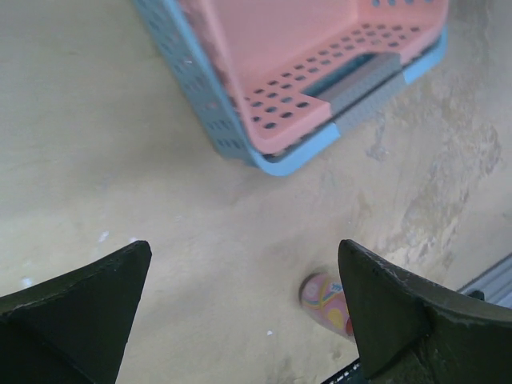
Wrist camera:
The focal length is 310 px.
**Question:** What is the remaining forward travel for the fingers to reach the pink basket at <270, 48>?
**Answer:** Looks like 0.198 metres.

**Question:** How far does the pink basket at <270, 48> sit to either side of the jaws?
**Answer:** Looks like 0.019 metres right.

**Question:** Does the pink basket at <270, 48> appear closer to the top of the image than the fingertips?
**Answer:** Yes.

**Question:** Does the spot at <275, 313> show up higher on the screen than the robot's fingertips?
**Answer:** No.

